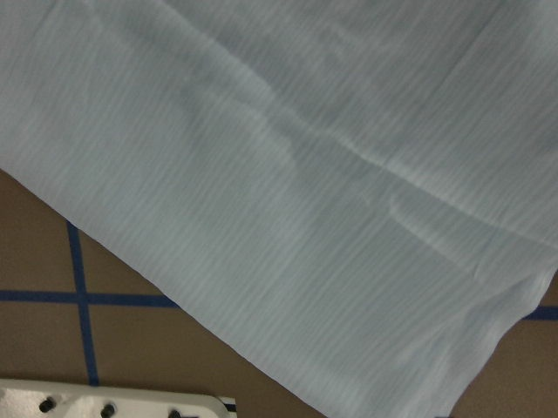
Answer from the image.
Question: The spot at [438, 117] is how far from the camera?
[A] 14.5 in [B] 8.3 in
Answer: B

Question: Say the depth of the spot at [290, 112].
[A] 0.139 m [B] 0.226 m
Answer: B

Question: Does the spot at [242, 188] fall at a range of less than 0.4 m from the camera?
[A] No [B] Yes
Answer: B

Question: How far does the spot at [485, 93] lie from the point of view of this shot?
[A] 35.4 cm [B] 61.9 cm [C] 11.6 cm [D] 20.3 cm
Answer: D

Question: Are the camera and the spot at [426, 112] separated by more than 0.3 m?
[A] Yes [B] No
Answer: B

